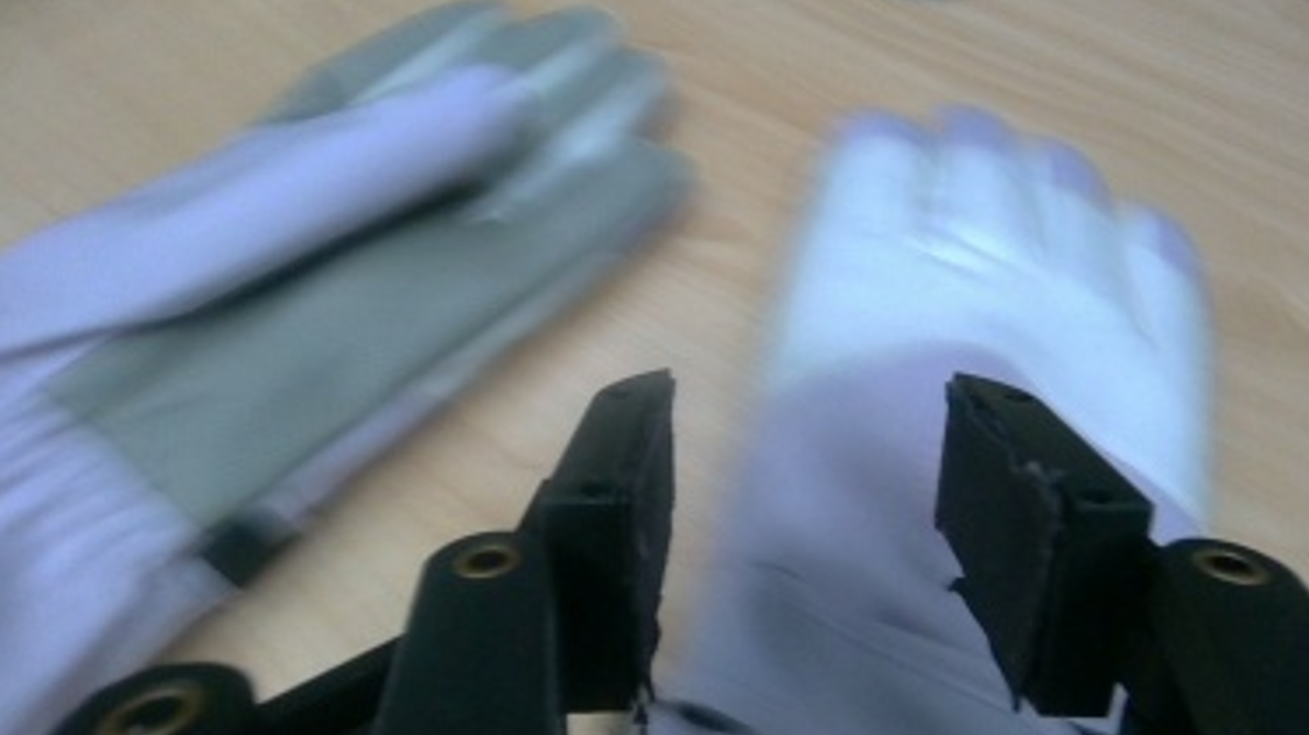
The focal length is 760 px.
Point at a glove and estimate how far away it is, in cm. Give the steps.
Pixel: (246, 320)
Edges: (129, 192), (358, 466)
Span in the image = sqrt((358 - 129)**2 + (466 - 192)**2) = 357 px
Physical span ~ 8.7 cm
Distance = focal length * physical span / span in the image = 760 * 8.7 / 357 = 18.5 cm
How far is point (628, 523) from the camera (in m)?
0.075
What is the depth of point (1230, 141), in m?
0.261
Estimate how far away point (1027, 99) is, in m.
0.267
